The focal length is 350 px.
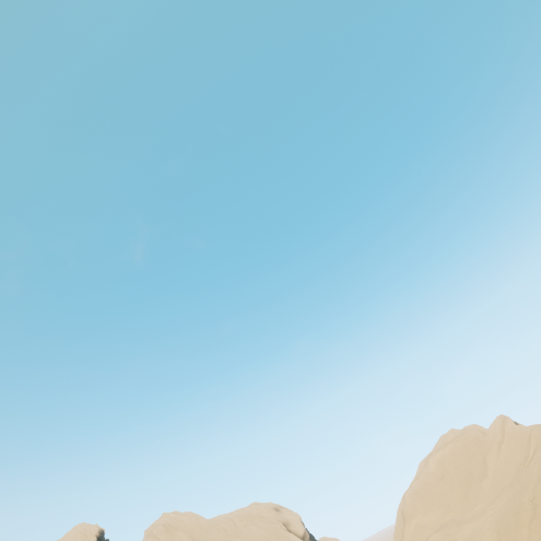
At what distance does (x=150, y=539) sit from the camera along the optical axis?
73885mm

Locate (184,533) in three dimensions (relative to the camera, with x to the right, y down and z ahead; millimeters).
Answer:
(-17258, 54143, 71305)

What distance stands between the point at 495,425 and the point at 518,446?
5.21 ft

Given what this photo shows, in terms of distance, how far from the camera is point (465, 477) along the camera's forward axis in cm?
1820

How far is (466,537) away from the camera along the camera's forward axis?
49.7 feet

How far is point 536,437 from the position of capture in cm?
1528

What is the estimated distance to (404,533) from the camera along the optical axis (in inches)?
769

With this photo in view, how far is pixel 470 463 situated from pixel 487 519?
12.6 ft

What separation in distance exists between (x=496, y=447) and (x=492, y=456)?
519 millimetres

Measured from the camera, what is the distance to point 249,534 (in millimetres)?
65932

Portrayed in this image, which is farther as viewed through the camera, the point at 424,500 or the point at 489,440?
the point at 424,500

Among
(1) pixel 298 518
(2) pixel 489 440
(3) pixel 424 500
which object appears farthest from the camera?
(1) pixel 298 518

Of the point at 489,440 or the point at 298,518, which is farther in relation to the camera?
the point at 298,518

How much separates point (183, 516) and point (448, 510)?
249 ft

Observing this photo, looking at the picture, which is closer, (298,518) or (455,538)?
(455,538)

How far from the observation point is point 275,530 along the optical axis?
2573 inches

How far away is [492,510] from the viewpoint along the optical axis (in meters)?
14.9

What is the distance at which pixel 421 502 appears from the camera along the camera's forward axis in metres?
19.3

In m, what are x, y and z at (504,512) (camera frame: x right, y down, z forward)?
(9.69, 9.98, 13.57)

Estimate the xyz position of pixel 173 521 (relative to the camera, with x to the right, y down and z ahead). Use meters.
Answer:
(-20.49, 54.35, 75.19)

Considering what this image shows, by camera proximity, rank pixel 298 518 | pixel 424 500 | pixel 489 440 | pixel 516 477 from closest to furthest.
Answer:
pixel 516 477 → pixel 489 440 → pixel 424 500 → pixel 298 518

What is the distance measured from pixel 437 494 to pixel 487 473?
339cm

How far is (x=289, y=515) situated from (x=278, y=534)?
30.6ft
